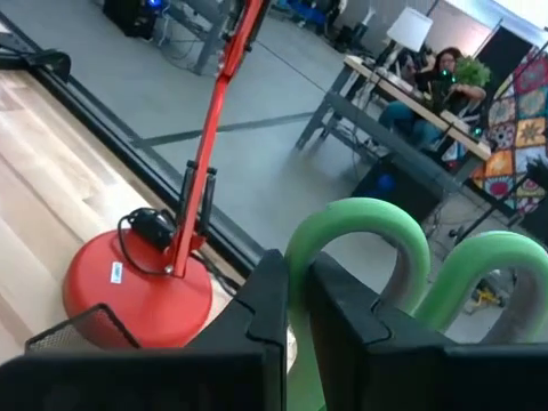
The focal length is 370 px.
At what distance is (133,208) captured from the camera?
47.9 centimetres

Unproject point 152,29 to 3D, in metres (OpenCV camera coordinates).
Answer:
(-1.087, -1.576, 3.284)

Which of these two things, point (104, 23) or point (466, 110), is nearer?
point (466, 110)

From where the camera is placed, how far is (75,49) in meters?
2.56

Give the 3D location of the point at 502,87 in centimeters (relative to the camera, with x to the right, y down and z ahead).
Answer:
(242.2, -125.0, 393.1)

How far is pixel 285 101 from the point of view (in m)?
3.98

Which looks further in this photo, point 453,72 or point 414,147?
point 414,147

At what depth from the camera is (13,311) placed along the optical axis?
12.52 inches

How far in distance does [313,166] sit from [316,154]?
0.807ft

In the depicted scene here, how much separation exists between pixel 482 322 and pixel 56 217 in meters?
2.79

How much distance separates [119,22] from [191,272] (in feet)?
11.30

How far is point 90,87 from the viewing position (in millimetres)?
2295

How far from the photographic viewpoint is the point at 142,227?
40.4cm

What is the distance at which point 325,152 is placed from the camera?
11.296 feet

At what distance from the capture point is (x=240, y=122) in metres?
3.03

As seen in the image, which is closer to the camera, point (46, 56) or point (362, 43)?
point (46, 56)

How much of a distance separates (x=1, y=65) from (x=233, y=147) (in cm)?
211.7
